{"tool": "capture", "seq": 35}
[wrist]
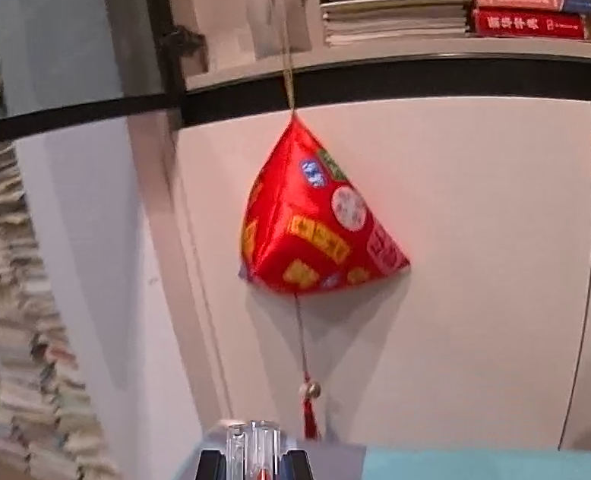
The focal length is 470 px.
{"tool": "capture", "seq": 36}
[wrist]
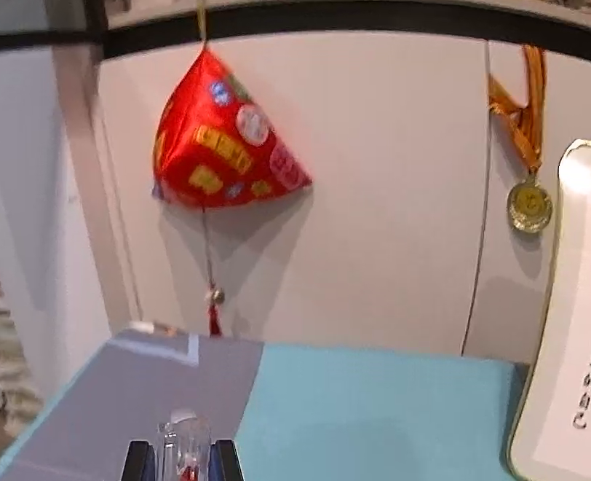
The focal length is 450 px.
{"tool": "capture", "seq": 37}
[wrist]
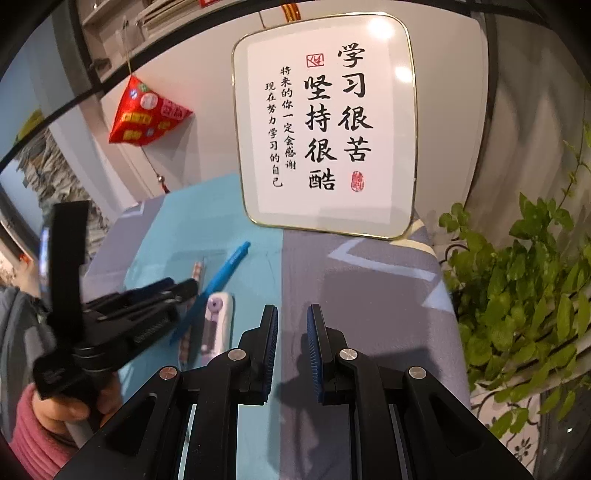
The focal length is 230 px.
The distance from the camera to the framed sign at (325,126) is 192 mm.
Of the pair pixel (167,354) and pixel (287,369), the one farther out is pixel (167,354).
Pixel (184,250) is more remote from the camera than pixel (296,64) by 112 mm.
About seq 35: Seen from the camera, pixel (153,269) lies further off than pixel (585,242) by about 125 mm.
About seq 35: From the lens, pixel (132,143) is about 554 mm away.
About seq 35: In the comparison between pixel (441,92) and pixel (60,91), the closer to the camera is pixel (60,91).
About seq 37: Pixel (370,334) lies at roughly 169 mm from the camera.
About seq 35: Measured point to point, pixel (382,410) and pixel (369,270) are 234 mm apart.
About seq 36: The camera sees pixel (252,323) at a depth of 672 mm.
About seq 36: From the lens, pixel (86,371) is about 381 mm away.
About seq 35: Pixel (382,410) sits 621 mm from the camera.
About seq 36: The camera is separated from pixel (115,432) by 307 mm.
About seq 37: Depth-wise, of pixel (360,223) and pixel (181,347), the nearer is pixel (181,347).
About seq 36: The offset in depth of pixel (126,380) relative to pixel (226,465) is 273 mm.
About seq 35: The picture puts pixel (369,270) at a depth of 512 mm.
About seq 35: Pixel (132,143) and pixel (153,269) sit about 168 mm from each other.
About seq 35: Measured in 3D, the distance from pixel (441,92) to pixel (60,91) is 408 mm.
